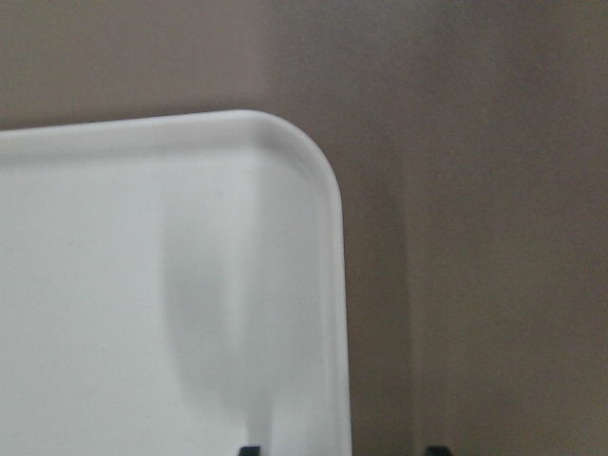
[request] Order the spot at pixel (17, 349) and the spot at pixel (480, 339) by distance to the camera: which is closest?
[reply] The spot at pixel (480, 339), by the look of it.
[request] camera distance: the spot at pixel (115, 27) less than the spot at pixel (549, 218)? (Y/N)
[reply] N
[request] Any idea how far the spot at pixel (237, 14) is from the spot at pixel (549, 218)?
[reply] Around 0.135 m.
[request] I'm wondering how far the spot at pixel (73, 113) is from the spot at pixel (115, 27).
[reply] They're about 0.039 m apart.
[request] depth of the spot at pixel (334, 348)
[reply] I'd say 0.161 m.
